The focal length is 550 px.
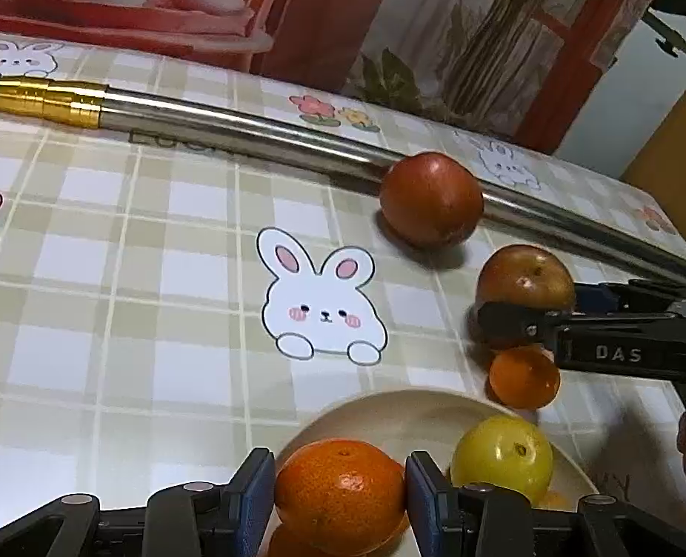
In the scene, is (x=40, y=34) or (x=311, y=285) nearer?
(x=311, y=285)

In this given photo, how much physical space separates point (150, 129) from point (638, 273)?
0.431 m

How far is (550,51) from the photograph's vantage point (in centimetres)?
69.3

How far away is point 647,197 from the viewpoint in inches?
26.05

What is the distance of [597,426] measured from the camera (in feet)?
0.999

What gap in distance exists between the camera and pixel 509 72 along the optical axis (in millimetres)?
711

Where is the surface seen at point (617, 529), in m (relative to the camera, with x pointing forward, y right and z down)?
(0.080, 0.048, 0.042)

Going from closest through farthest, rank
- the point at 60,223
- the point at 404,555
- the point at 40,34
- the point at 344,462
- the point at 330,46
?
1. the point at 344,462
2. the point at 404,555
3. the point at 60,223
4. the point at 40,34
5. the point at 330,46

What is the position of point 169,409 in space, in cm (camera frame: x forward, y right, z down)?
(21.4, -7.1, 5.3)

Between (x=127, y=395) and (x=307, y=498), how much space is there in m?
0.115

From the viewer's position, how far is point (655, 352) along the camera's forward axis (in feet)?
0.620

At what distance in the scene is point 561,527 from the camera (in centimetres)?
8.8

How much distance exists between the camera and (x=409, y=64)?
678 millimetres

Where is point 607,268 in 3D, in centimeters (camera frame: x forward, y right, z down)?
(44.8, 23.2, -1.3)

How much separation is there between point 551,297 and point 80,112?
294 millimetres

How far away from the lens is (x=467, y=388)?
0.938 ft

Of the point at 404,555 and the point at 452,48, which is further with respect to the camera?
the point at 452,48

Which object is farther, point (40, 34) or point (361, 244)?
point (40, 34)

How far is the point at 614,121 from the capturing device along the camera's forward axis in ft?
3.427

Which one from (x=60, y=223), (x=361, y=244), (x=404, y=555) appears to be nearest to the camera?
(x=404, y=555)

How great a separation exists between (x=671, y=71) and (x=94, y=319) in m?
1.131

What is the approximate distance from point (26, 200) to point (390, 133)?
0.303 m

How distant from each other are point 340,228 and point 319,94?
0.192 metres
